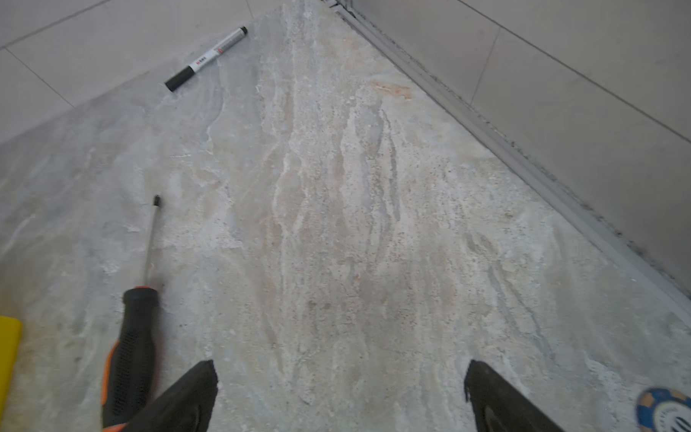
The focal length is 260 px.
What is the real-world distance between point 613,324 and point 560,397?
6.7 centimetres

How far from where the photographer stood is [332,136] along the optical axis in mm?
293

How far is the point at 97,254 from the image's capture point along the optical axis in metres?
0.258

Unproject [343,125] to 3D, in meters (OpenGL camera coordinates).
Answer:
(-0.002, 0.097, -0.298)

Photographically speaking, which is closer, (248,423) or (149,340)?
(248,423)

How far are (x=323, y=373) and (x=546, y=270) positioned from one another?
0.191 metres

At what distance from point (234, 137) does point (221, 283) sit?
0.550 ft

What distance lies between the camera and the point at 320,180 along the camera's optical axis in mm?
268

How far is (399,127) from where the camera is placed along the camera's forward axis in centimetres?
28.9

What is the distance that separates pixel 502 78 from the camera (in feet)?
0.905

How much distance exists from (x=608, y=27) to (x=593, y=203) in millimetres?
135

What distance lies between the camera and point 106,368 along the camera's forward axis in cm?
19.6

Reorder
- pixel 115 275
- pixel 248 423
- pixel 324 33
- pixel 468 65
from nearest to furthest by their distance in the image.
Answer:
1. pixel 248 423
2. pixel 115 275
3. pixel 468 65
4. pixel 324 33

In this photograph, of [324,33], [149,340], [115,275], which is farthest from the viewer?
[324,33]

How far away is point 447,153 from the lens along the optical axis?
26.6 centimetres

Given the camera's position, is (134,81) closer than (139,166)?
No

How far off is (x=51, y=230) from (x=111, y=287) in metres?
0.120

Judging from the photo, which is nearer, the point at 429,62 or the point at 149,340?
the point at 149,340

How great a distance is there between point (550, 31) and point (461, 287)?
0.214 meters

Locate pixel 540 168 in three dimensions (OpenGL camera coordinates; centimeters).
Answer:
(20.4, 4.6, -27.2)

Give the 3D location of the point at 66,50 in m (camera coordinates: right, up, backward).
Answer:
(-0.365, 0.203, -0.336)

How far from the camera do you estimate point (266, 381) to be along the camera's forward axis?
0.192 meters

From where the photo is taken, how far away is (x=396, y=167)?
10.44 inches
